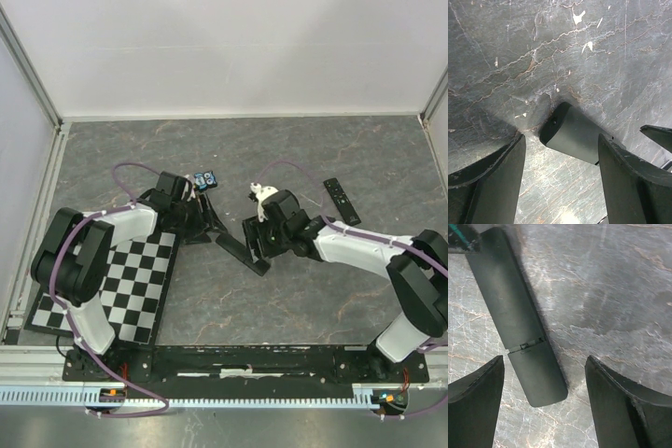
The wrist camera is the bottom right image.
How much space is there between your fingertips and the remote near 539,378? (Unit: m) Number only. 0.033
